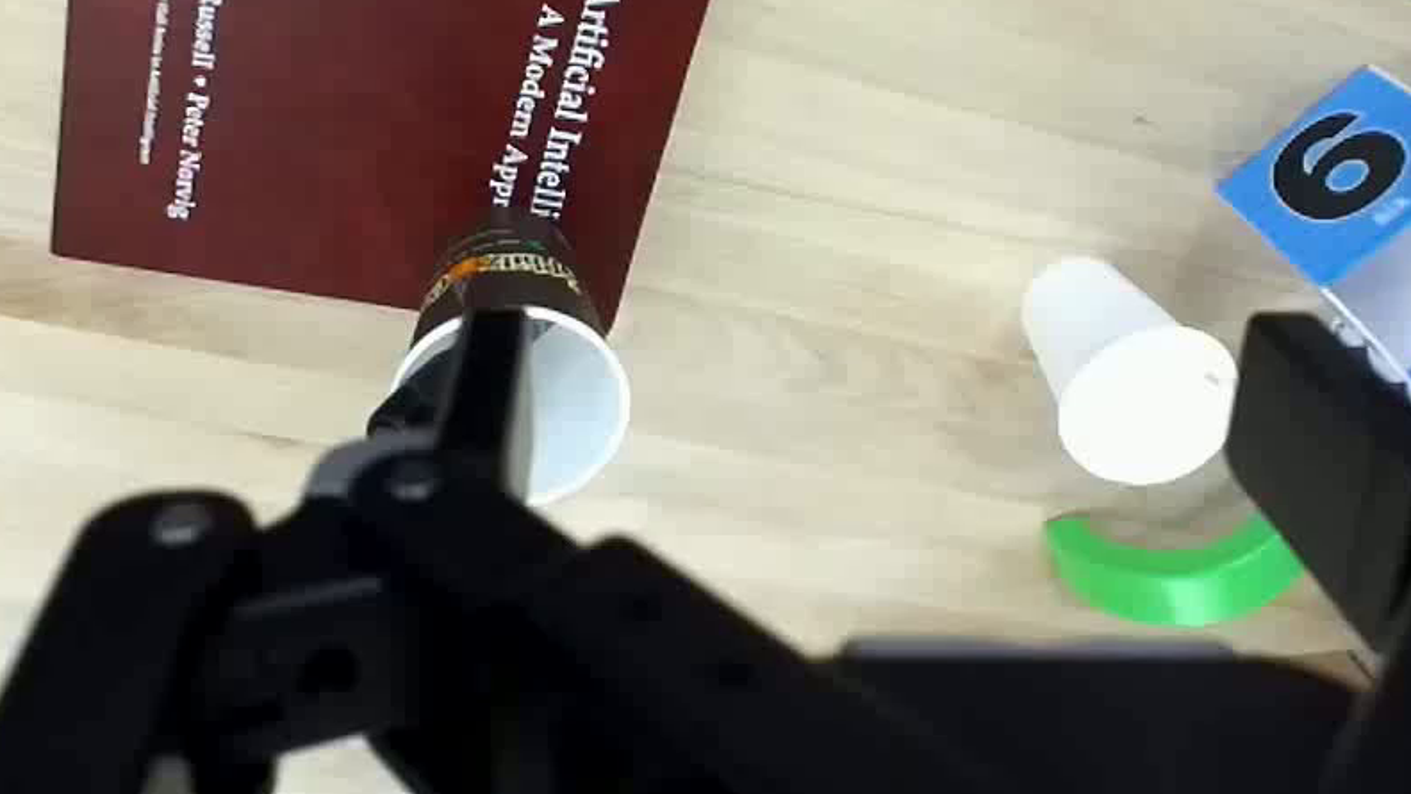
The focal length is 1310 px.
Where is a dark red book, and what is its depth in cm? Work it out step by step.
Location: (391, 13)
Endpoints: (70, 7), (664, 146)
Size in the image = sqrt((664 - 70)**2 + (146 - 7)**2) = 610 px
True size ~ 23.9 cm
Distance = focal length * true size / size in the image = 1310 * 23.9 / 610 = 51.3 cm
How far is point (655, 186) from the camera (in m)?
0.60
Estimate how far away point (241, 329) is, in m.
0.62
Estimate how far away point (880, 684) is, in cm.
9.2
